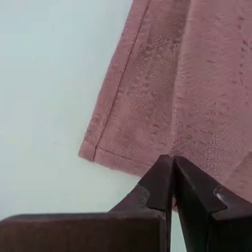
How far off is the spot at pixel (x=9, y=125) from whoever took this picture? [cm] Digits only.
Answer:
23.4
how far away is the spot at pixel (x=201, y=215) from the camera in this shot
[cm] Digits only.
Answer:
6.2
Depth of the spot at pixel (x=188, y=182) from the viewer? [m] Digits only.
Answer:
0.076
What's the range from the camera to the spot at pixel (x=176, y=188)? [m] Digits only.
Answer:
0.091
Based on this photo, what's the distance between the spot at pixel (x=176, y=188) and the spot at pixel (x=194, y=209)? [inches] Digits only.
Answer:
0.9
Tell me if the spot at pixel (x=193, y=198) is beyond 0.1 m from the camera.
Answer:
no
